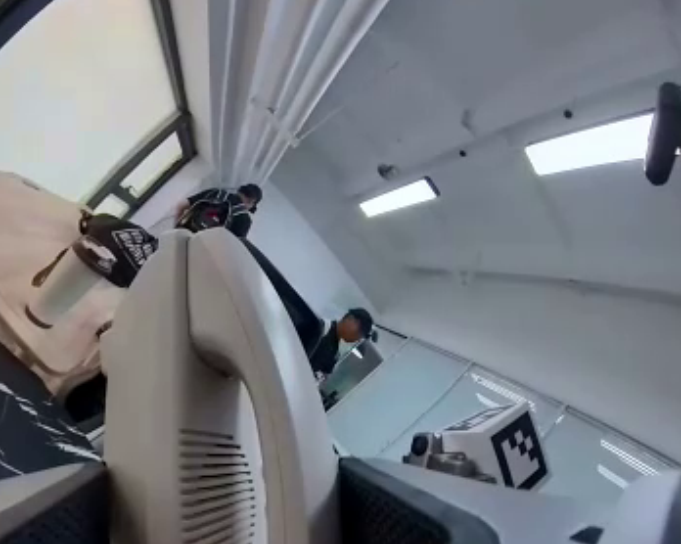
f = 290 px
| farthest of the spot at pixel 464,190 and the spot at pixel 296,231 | the spot at pixel 296,231 |
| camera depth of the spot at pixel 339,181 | 4.46 m |
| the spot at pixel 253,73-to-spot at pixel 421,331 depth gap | 2.29 m |
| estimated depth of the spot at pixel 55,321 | 0.37 m |
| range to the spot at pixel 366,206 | 3.67 m |
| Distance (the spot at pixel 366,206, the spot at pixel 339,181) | 1.02 m |
